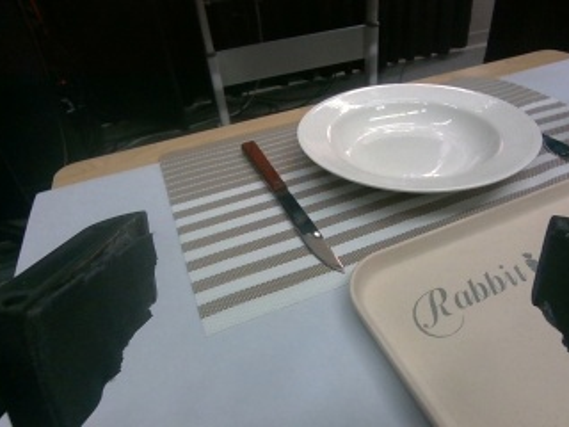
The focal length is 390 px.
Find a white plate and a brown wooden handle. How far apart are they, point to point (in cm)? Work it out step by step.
White plate: at (413, 137), depth ≈ 39.6 cm
Brown wooden handle: at (251, 150), depth ≈ 39.5 cm
Gap across the image ≈ 16.6 cm
Depth gap = 39.6 − 39.5 = 0.1 cm
Distance = √(gap across the image² + depth gap²) = √(16.6² + 0.1²) = 16.6 cm
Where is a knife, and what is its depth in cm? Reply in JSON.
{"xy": [312, 235], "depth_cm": 29.6}
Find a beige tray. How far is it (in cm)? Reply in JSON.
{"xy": [480, 360], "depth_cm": 20.5}
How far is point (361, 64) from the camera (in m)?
2.30
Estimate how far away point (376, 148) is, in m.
0.38
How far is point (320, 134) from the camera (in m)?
0.37
